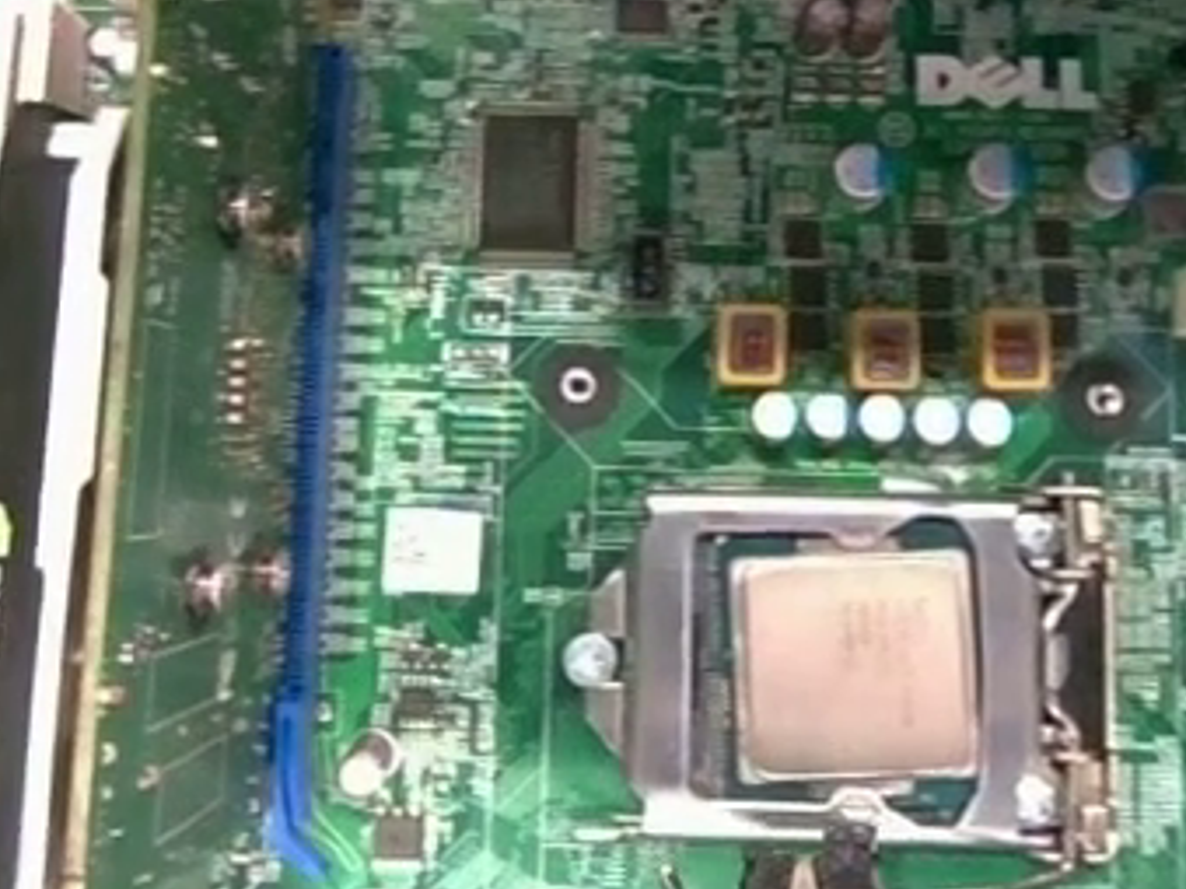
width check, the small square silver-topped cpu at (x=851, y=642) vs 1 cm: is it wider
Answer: yes
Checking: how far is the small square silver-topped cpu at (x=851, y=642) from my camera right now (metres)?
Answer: approx. 0.188 m
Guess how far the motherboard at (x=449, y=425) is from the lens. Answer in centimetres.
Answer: approx. 19.6 cm
